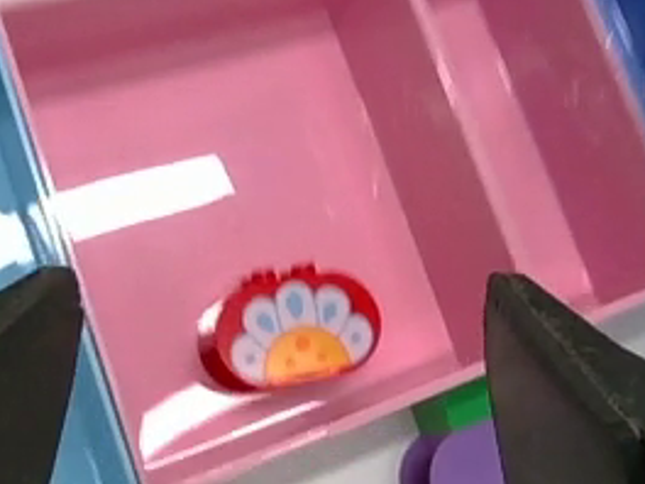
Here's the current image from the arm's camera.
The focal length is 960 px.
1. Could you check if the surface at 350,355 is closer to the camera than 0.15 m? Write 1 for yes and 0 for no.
0
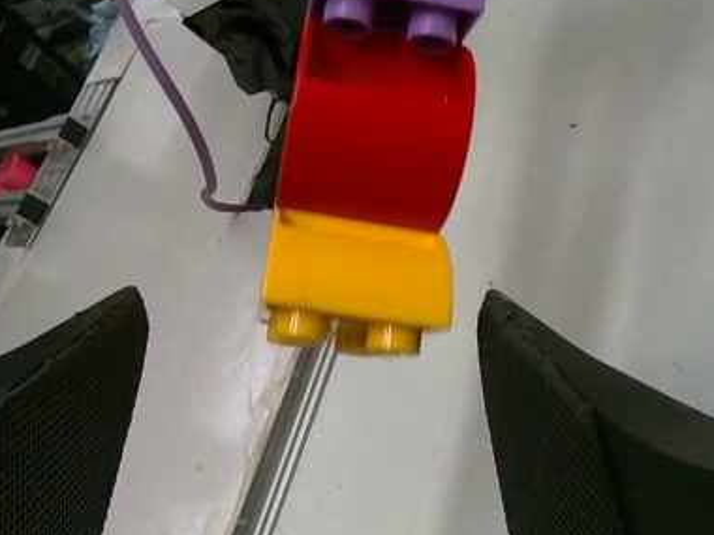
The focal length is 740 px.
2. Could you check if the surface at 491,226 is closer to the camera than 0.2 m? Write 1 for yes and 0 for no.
0
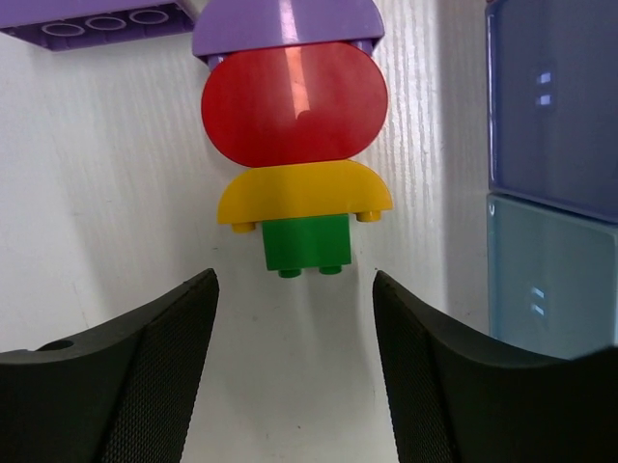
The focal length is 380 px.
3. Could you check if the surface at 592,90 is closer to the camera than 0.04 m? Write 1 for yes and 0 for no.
0
